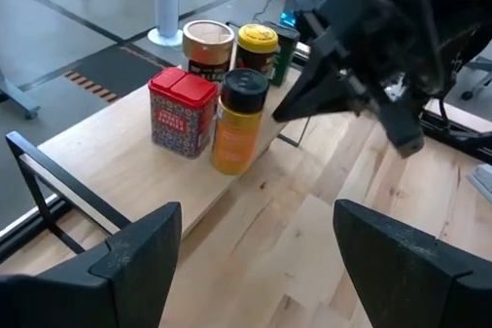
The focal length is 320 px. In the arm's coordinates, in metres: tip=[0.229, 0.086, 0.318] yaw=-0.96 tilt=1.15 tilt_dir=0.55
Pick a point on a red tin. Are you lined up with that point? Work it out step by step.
Red tin: at (180, 112)
Spot straight below the gripper: below the picture
Error right in the picture ≈ -0.044 m
Error up in the picture ≈ 0.200 m
Picture right, in the arm's axes = (cos(yaw), sin(yaw)) = (cos(-0.96), sin(-0.96)) = (0.574, -0.819)
Picture up, in the arm's axes = (-sin(yaw), cos(yaw)) = (0.819, 0.574)
Move = error right * picture right + error up * picture up = -0.044 * (0.574, -0.819) + 0.200 * (0.819, 0.574) = (0.139, 0.151) m
Goal = tip + move = (0.229, 0.086) + (0.139, 0.151) = (0.368, 0.237) m
Distance to move = sqrt(0.139^2 + 0.151^2) = 0.205 m
Lined up (within 0.02 m)? 0.205 >= 0.02, so no
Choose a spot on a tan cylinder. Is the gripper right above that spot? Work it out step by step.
Tan cylinder: at (207, 45)
Spot straight below the gripper: below the picture
Error right in the picture ≈ -0.023 m
Error up in the picture ≈ 0.262 m
Picture right, in the arm's axes = (cos(yaw), sin(yaw)) = (cos(-0.96), sin(-0.96)) = (0.574, -0.819)
Picture up, in the arm's axes = (-sin(yaw), cos(yaw)) = (0.819, 0.574)
Move = error right * picture right + error up * picture up = -0.023 * (0.574, -0.819) + 0.262 * (0.819, 0.574) = (0.201, 0.169) m
Goal = tip + move = (0.229, 0.086) + (0.201, 0.169) = (0.430, 0.255) m
Distance to move = sqrt(0.201^2 + 0.169^2) = 0.263 m
Lined up (within 0.02 m)? 0.263 >= 0.02, so no
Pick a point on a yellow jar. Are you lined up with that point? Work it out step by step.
Yellow jar: at (257, 48)
Spot straight below the gripper: below the picture
Error right in the picture ≈ 0.035 m
Error up in the picture ≈ 0.287 m
Picture right, in the arm's axes = (cos(yaw), sin(yaw)) = (cos(-0.96), sin(-0.96)) = (0.574, -0.819)
Picture up, in the arm's axes = (-sin(yaw), cos(yaw)) = (0.819, 0.574)
Move = error right * picture right + error up * picture up = 0.035 * (0.574, -0.819) + 0.287 * (0.819, 0.574) = (0.255, 0.136) m
Goal = tip + move = (0.229, 0.086) + (0.255, 0.136) = (0.484, 0.222) m
Distance to move = sqrt(0.255^2 + 0.136^2) = 0.289 m
Lined up (within 0.02 m)? 0.289 >= 0.02, so no
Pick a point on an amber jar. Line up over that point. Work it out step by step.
Amber jar: at (239, 123)
Spot straight below the gripper: below the picture
Error right in the picture ≈ 0.015 m
Error up in the picture ≈ 0.176 m
Picture right, in the arm's axes = (cos(yaw), sin(yaw)) = (cos(-0.96), sin(-0.96)) = (0.574, -0.819)
Picture up, in the arm's axes = (-sin(yaw), cos(yaw)) = (0.819, 0.574)
Move = error right * picture right + error up * picture up = 0.015 * (0.574, -0.819) + 0.176 * (0.819, 0.574) = (0.153, 0.089) m
Goal = tip + move = (0.229, 0.086) + (0.153, 0.089) = (0.382, 0.175) m
Distance to move = sqrt(0.153^2 + 0.089^2) = 0.177 m
Lined up before moving (within 0.02 m)? 0.177 >= 0.02, so no
